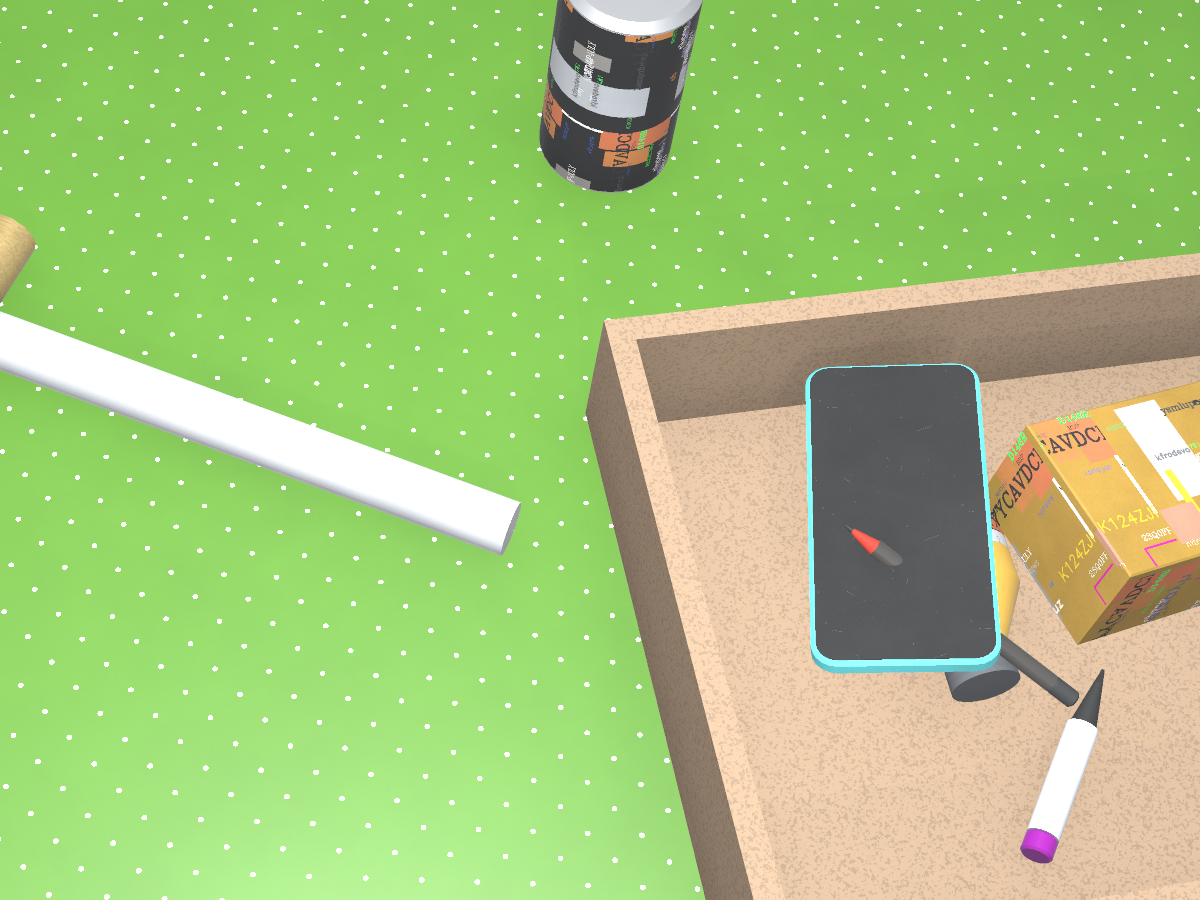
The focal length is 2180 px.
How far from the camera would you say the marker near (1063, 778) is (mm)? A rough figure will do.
917
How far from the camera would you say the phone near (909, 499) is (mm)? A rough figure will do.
915
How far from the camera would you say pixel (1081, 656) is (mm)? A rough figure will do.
967
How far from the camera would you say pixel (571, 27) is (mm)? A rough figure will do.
992
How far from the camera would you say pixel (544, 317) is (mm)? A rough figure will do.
1034
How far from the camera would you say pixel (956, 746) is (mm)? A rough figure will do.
936
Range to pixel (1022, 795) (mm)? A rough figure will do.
928
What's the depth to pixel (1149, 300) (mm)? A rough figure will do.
1006
